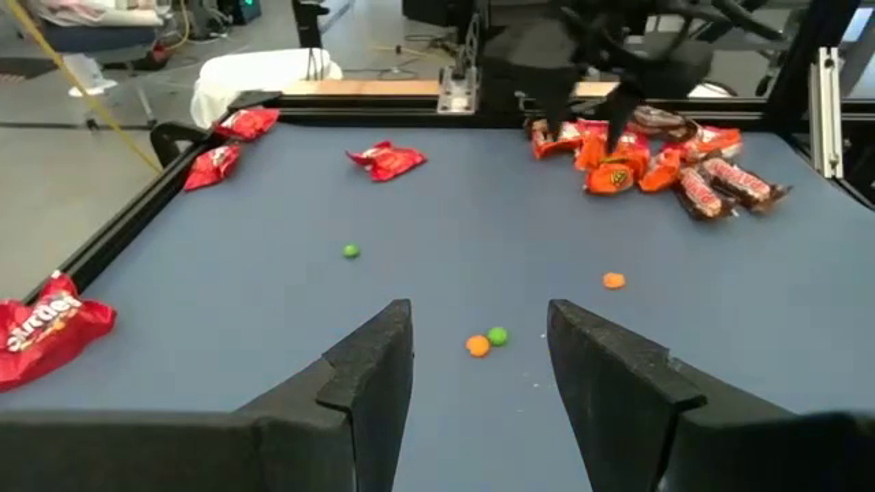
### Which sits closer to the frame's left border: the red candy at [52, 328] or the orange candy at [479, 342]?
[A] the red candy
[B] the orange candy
A

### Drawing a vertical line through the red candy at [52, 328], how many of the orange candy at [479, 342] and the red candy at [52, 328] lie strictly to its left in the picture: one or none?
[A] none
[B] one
A

